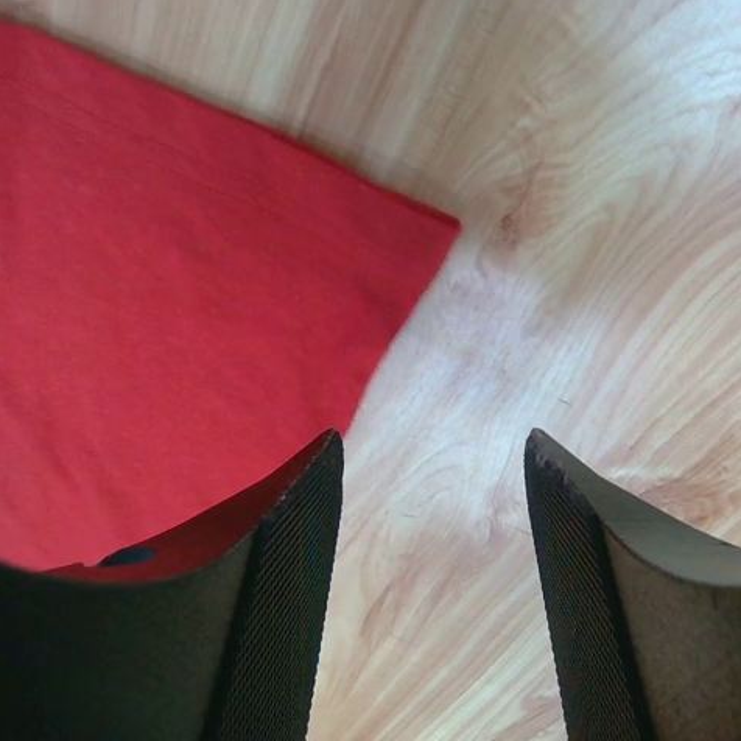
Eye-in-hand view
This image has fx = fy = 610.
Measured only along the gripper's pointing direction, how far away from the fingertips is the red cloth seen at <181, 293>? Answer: 48 mm
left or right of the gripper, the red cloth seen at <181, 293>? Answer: left
